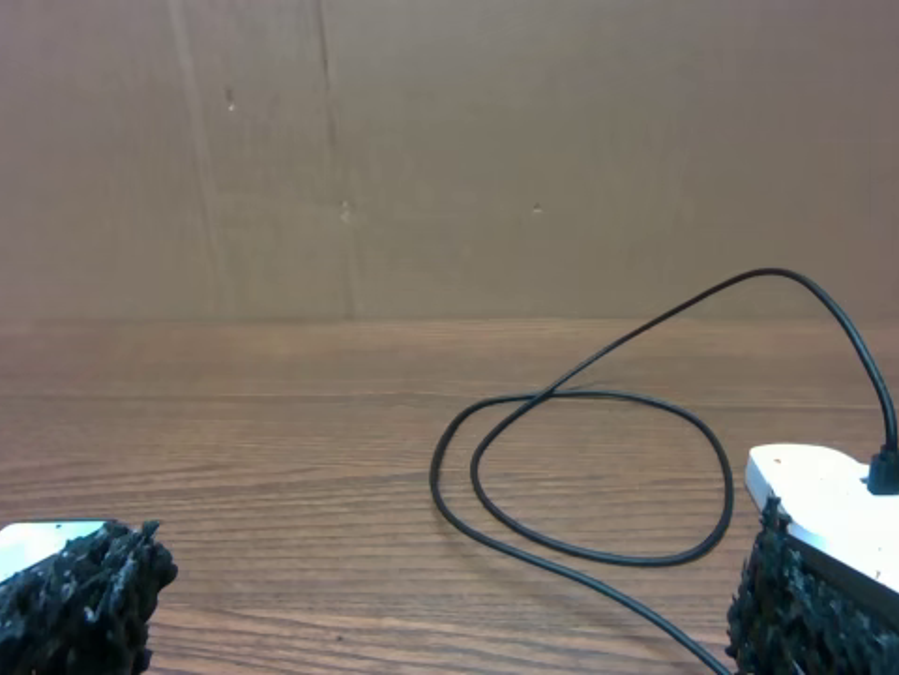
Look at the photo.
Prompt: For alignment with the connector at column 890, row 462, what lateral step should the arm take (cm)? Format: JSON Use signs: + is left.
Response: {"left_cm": -20.1}

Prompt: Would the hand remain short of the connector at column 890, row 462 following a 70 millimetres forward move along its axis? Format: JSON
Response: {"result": true}

